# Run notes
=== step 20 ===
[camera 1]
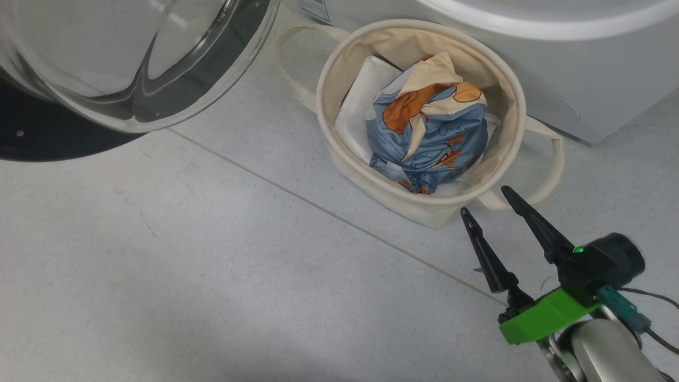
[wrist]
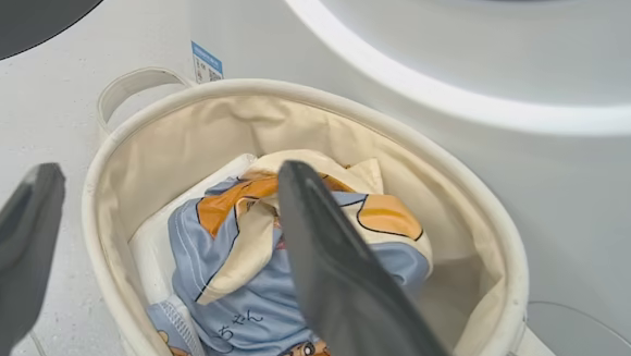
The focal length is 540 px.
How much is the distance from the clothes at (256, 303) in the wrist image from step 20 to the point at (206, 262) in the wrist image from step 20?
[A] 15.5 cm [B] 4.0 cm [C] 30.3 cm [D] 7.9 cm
B
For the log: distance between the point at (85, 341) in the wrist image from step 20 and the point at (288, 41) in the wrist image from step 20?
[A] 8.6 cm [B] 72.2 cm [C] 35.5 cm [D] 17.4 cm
C
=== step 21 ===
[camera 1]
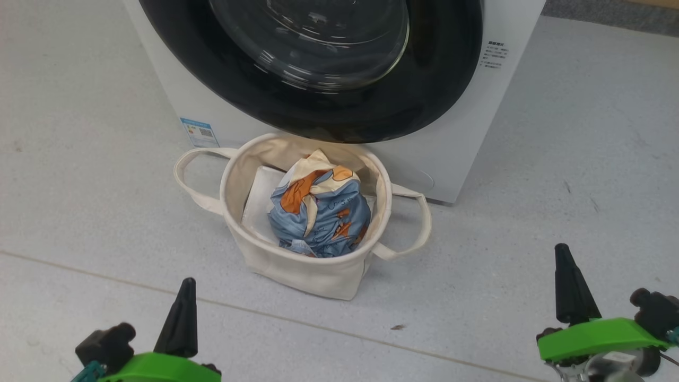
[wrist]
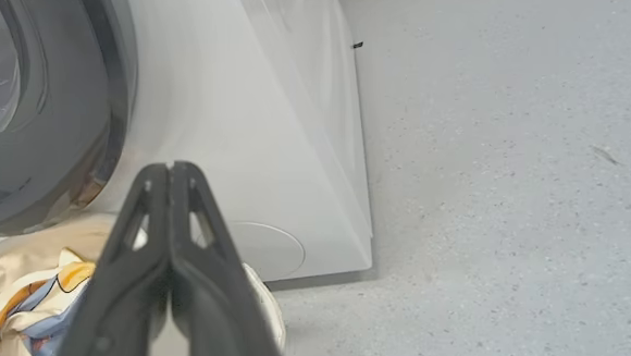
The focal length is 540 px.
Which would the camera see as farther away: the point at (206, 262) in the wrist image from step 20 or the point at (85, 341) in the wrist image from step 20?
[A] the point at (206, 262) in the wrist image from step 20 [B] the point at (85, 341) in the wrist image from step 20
B
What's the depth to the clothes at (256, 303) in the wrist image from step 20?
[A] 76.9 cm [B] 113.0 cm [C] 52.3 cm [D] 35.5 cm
D
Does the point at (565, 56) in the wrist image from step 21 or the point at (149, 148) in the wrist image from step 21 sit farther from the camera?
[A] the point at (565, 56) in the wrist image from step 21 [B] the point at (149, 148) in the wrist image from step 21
A
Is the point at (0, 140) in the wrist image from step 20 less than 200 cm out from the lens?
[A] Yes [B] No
A
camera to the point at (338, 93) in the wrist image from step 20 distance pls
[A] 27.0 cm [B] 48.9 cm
B
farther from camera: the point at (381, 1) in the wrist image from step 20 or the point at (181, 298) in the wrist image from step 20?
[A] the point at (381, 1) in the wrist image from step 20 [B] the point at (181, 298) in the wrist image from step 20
A
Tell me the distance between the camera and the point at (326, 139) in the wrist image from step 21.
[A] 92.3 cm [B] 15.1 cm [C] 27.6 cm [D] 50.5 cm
D
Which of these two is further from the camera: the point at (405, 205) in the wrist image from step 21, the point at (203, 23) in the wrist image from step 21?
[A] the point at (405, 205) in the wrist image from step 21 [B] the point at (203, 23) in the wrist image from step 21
A
